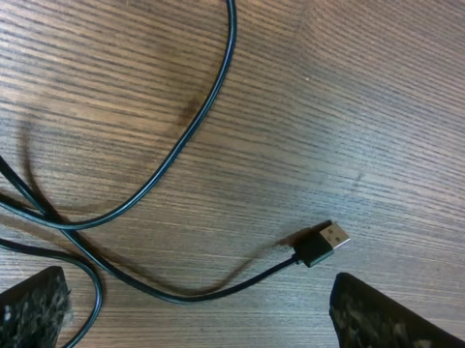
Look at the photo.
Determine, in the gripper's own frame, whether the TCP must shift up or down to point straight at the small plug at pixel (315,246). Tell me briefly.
Move down.
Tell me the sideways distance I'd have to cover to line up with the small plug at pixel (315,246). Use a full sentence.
Compared with the fingertips, the small plug at pixel (315,246) sits off to the side by 6.1 centimetres right.
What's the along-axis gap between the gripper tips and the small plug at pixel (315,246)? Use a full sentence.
Only counting the approach direction, the small plug at pixel (315,246) is forward of the fingertip plane by 6.4 centimetres.
